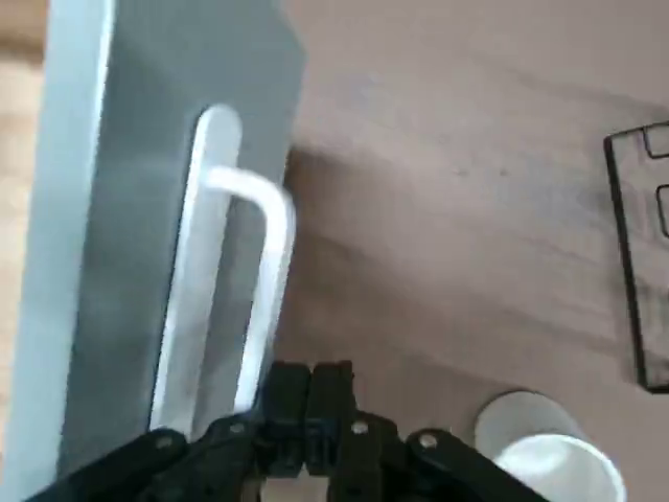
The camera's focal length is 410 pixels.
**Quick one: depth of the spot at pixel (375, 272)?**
Approximately 387 mm

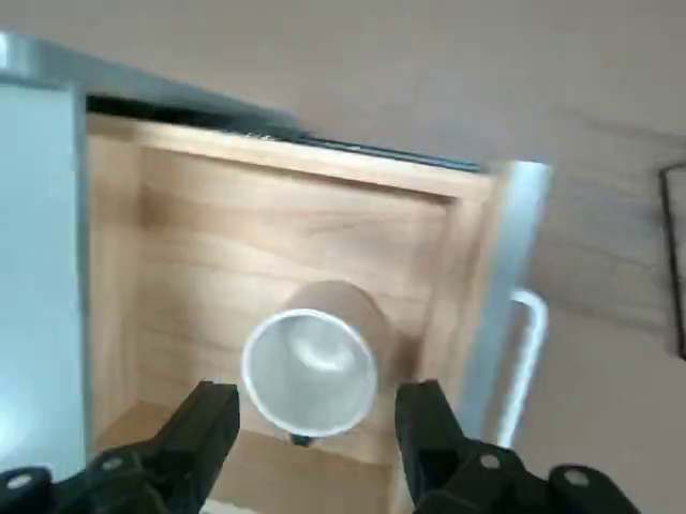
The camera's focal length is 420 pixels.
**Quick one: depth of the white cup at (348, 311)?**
Approximately 291 mm

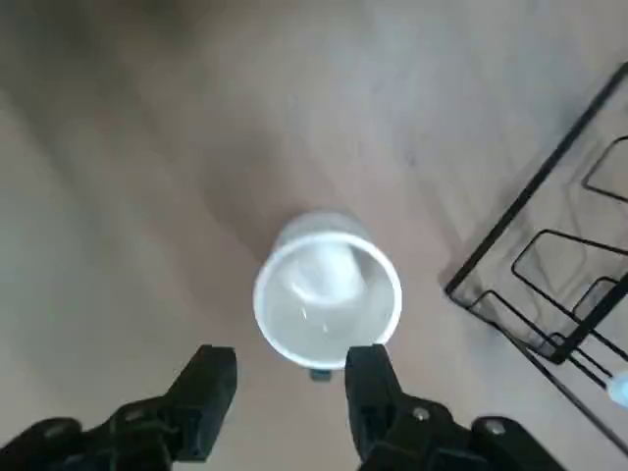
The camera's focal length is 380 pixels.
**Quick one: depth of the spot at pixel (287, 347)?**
Approximately 252 mm

